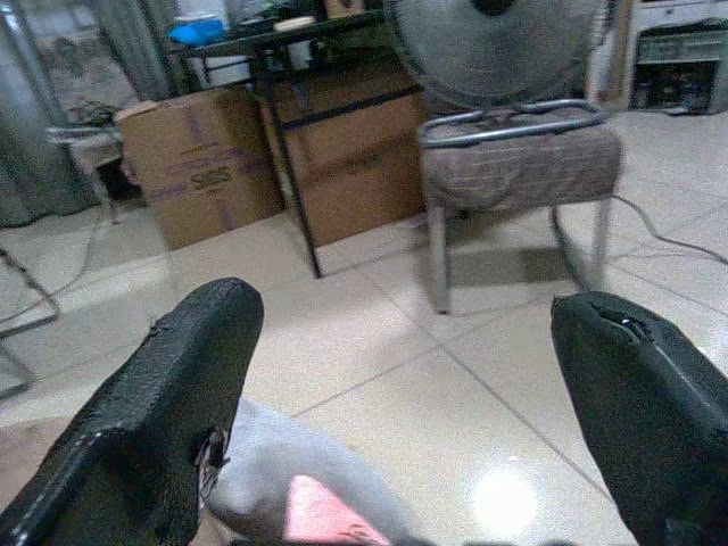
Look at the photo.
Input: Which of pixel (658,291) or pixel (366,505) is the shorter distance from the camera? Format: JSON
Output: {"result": "pixel (366,505)"}
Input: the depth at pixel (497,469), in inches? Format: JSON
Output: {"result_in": 31.4}
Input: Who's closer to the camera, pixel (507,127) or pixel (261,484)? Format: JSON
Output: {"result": "pixel (261,484)"}
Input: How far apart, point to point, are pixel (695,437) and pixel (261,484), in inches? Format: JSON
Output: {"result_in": 20.0}
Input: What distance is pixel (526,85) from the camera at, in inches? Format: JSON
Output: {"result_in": 40.1}
